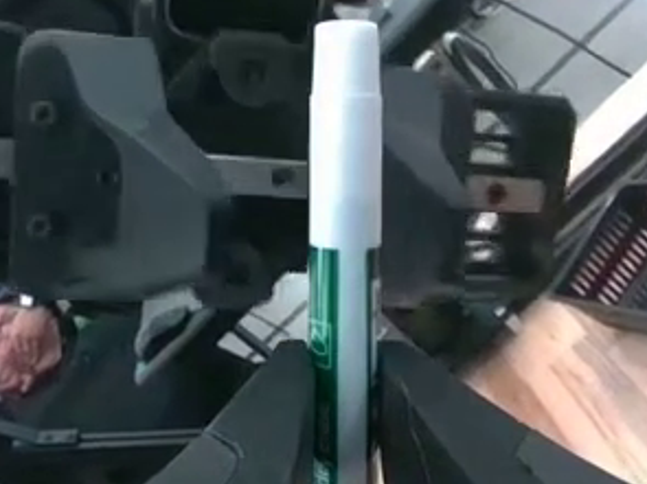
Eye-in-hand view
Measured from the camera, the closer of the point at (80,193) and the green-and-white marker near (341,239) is the green-and-white marker near (341,239).
